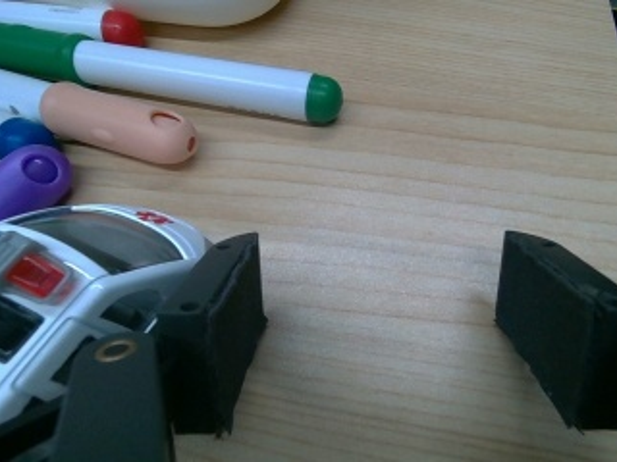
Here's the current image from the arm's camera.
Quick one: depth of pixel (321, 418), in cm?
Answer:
about 9.6 centimetres
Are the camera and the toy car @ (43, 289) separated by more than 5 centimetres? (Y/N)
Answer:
Y
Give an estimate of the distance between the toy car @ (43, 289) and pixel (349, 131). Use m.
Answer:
about 0.097 metres
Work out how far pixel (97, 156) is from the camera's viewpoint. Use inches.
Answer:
about 5.6 inches
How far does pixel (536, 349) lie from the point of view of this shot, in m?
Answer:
about 0.075 metres
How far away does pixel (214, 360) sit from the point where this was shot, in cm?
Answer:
about 6.2 centimetres
